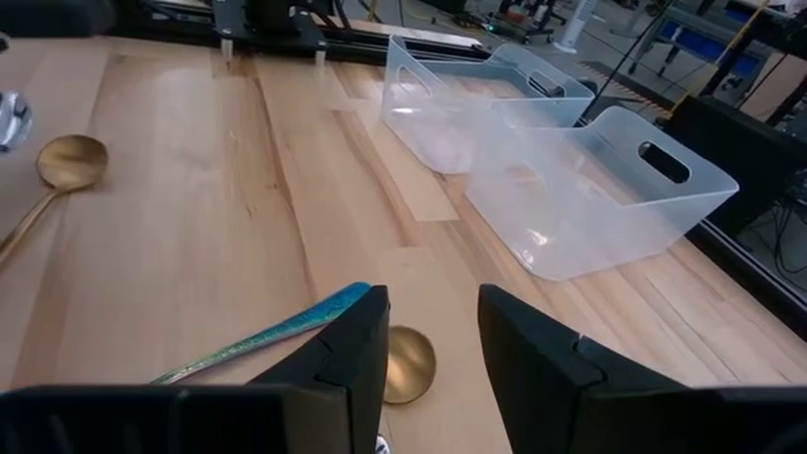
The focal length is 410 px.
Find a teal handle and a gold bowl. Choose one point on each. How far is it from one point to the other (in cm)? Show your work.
Teal handle: at (264, 334), depth ≈ 21.9 cm
Gold bowl: at (406, 363), depth ≈ 21.6 cm
Difference across the image ≈ 7.8 cm
Depth difference = 21.9 - 21.6 = 0.3 cm
Total distance = √(difference across the image² + depth difference²) = √(7.8² + 0.3²) = 7.8 cm
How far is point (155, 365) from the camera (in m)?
0.197
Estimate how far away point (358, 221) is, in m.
0.313
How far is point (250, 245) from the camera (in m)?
0.268
